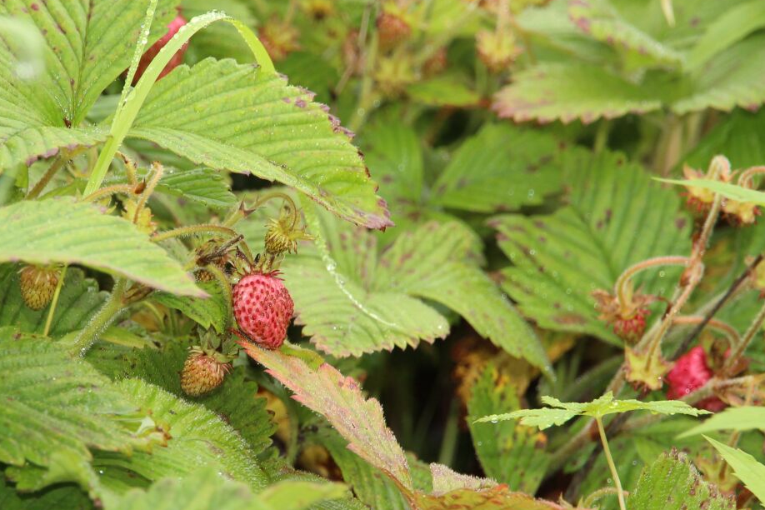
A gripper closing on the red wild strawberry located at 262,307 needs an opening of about 10 mm.
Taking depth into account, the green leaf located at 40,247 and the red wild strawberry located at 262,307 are 58 mm apart.
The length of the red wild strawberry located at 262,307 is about 15 mm.
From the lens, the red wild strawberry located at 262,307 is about 318 mm away.
